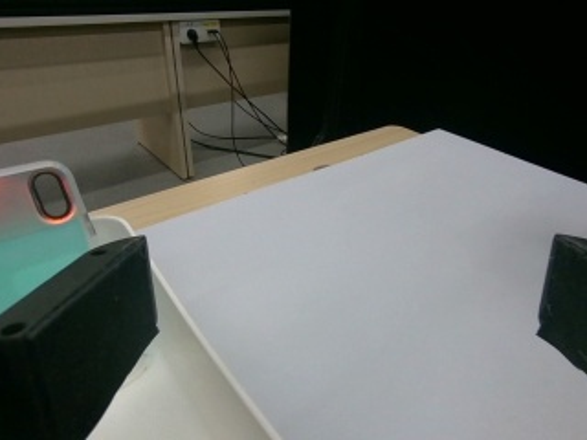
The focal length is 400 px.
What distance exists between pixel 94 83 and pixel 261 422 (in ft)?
5.602

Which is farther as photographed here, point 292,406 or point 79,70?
point 79,70

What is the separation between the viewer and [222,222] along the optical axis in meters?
0.437

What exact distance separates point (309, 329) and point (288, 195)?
212mm

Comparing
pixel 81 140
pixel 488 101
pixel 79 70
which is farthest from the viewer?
pixel 81 140

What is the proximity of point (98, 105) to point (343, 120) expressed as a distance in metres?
0.973

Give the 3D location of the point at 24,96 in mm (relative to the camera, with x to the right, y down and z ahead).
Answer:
(-949, -439, 1452)

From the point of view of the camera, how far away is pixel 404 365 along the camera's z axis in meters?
0.288

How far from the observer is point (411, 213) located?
1.534 feet

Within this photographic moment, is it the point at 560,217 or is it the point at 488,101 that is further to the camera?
the point at 488,101

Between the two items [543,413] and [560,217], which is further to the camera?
[560,217]

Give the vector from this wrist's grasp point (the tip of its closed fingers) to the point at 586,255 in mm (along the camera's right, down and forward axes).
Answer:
(43, 0, -37)

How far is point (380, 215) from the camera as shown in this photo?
46.2cm

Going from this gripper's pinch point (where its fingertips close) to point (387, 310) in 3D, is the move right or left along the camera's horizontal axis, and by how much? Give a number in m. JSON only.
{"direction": "right", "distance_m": 0.065}

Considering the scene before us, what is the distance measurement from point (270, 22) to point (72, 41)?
0.846 metres

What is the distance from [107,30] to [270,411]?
1.627 metres

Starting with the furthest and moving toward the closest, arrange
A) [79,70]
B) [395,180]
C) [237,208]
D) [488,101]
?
1. [79,70]
2. [488,101]
3. [395,180]
4. [237,208]

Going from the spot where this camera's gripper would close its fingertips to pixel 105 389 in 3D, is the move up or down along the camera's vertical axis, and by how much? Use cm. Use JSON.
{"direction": "down", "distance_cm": 2.2}

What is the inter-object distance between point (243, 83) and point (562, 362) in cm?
186.7

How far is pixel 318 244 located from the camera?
1.341ft

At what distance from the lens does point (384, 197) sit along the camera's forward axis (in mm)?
499

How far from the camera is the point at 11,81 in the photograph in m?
1.408

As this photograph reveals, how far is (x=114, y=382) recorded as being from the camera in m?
0.073

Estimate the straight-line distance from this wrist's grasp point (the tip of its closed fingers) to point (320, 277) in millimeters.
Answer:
257

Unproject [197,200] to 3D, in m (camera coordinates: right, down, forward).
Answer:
(-0.121, -0.024, 0.511)

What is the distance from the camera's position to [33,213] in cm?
24.1

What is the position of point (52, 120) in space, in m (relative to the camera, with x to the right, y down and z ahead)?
(-0.908, -0.378, 1.545)
